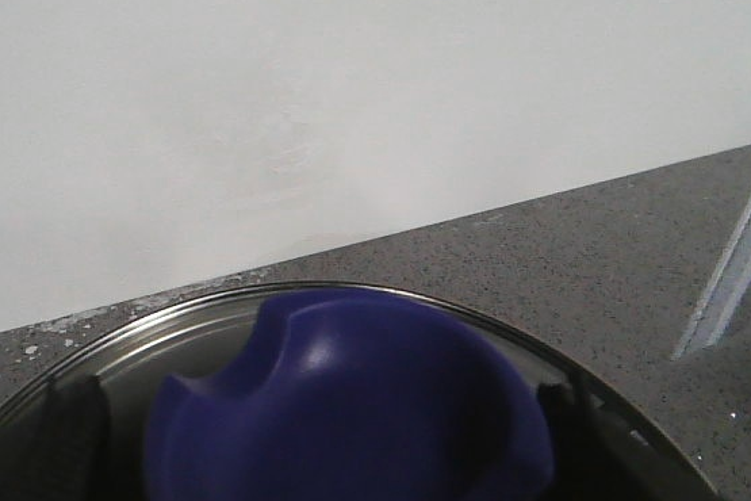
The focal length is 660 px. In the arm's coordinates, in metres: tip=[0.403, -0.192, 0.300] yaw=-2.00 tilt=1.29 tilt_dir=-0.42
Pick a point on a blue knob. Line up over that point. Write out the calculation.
Blue knob: pixel (367, 450)
Going straight down, the gripper lands at: (321, 427)
Gap right in the image ~ 0.007 m
Gap up in the image ~ -0.008 m
Image right, in the arm's axes = (cos(yaw), sin(yaw)) = (cos(-2.00), sin(-2.00)) = (-0.416, -0.909)
Image up, in the arm's axes = (-sin(yaw), cos(yaw)) = (0.909, -0.416)
Move = gap right * image right + gap up * image up = 0.007 * (-0.416, -0.909) + (-0.008) * (0.909, -0.416) = (-0.010, -0.003) m
New position = tip + move = (0.403, -0.192) + (-0.010, -0.003) = (0.393, -0.195) m
Length of the move = sqrt((-0.010)**2 + (-0.003)**2) = 0.010 m
Already lined up (within 0.02 m)? 0.010 < 0.02, so yes
